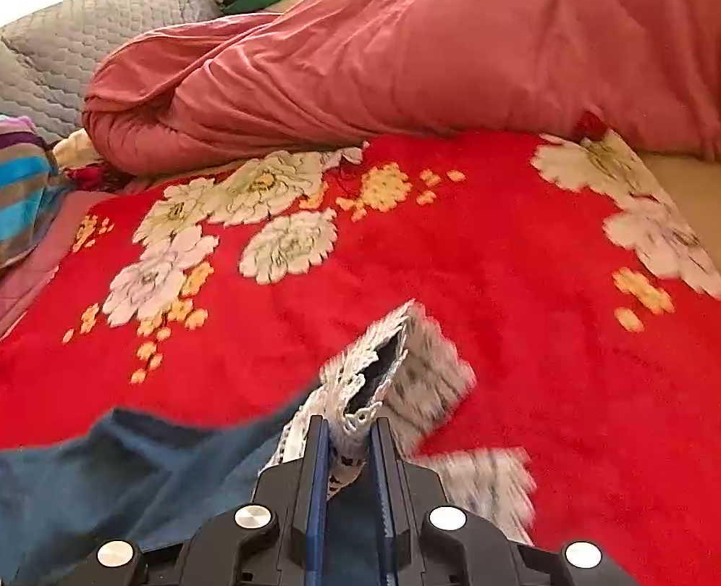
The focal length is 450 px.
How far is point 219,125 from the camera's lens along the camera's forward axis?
2.138ft

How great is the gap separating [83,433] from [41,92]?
3.682ft

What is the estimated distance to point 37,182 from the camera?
0.666 m

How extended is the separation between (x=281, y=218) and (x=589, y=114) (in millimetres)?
375

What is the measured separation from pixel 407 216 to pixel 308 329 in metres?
0.156

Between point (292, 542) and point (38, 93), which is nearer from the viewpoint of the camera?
point (292, 542)

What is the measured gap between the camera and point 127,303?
46.1cm

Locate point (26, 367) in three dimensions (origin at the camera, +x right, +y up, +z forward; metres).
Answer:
(-0.418, -0.086, 0.436)

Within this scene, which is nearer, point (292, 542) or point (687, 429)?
point (292, 542)

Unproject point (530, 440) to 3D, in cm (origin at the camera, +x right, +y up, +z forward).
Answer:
(9.5, -8.0, 22.2)

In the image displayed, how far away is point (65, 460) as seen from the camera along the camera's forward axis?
28.6cm

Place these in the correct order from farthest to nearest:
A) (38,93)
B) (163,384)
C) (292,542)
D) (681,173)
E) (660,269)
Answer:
(38,93)
(681,173)
(163,384)
(660,269)
(292,542)

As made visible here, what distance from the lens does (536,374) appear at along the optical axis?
25.4 cm

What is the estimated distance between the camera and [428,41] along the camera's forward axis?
0.477m

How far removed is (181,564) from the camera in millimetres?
62

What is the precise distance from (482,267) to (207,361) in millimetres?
239

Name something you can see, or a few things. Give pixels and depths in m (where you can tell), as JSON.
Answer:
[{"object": "blanket", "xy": [570, 316], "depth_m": 0.276}, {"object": "lace hem", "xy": [389, 367]}]

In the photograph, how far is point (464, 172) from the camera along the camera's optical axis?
0.453 m
